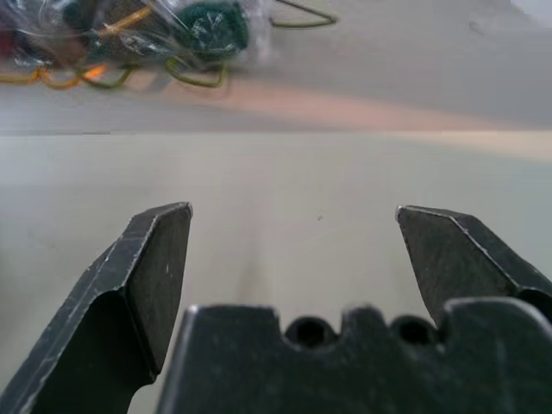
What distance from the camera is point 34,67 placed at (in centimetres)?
26.5

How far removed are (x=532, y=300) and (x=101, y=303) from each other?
0.244 ft

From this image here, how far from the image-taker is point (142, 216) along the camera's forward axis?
78mm

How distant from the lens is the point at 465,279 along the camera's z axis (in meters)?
0.07

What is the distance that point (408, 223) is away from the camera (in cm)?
10.0

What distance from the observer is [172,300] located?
0.08m

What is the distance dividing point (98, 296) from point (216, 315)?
0.02 m

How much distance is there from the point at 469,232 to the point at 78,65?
304 millimetres

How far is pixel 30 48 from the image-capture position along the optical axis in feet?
0.85

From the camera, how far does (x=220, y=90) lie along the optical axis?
0.897 feet

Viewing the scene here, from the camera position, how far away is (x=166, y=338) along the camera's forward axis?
0.07 meters

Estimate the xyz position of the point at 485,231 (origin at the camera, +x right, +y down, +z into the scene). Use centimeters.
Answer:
(4.6, 0.5, 7.3)

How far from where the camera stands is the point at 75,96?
0.876 feet

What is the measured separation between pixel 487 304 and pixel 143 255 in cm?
6.0

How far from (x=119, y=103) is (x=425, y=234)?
251mm

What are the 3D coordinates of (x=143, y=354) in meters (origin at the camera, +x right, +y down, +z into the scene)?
(-0.025, 0.029, 0.066)

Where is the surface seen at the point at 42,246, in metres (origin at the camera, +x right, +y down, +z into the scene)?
(-0.113, 0.020, 0.166)
